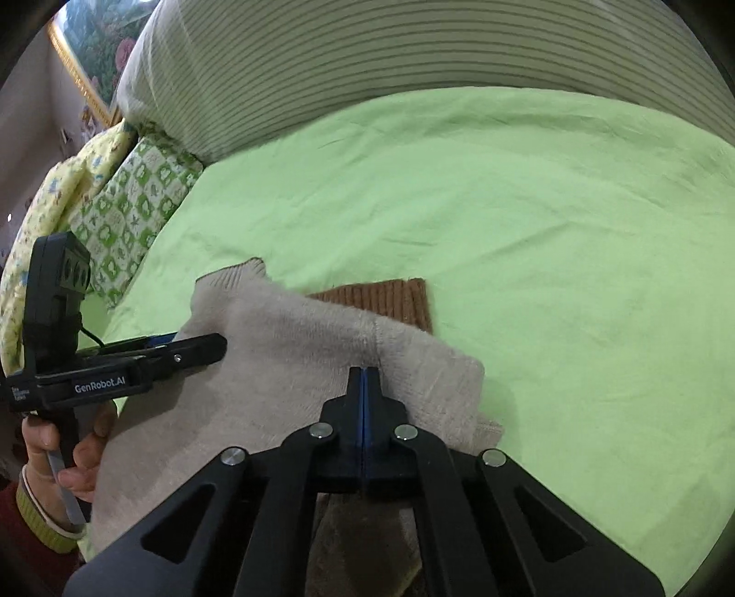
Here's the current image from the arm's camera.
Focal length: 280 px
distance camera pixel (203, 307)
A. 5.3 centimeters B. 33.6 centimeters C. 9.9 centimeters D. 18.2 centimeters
D.
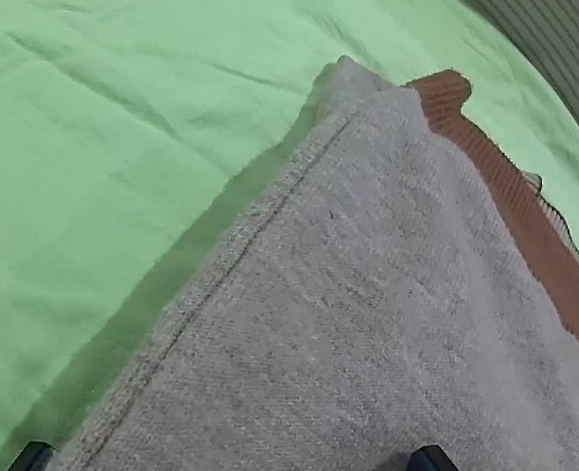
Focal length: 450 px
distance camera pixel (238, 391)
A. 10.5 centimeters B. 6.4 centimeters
A.
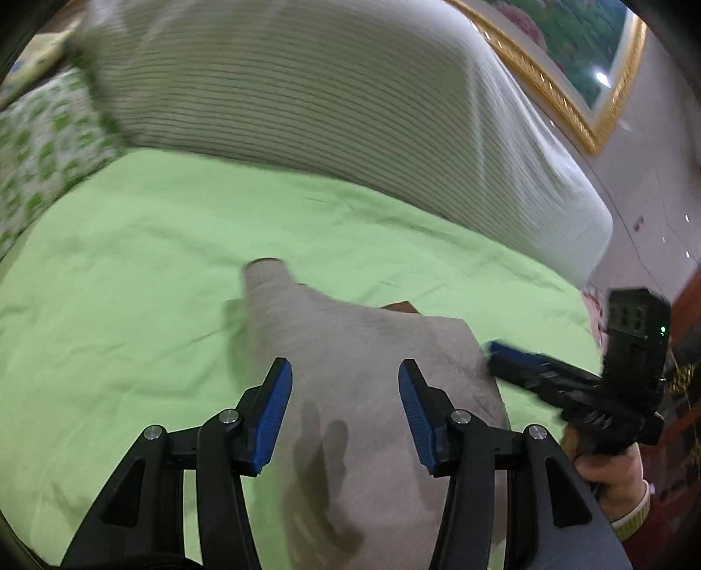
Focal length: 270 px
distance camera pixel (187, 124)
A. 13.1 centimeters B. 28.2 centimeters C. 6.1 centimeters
B.
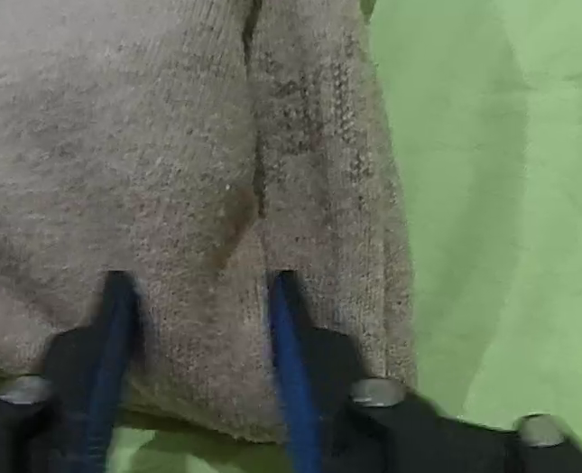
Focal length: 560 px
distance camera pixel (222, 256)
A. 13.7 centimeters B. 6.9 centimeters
A.
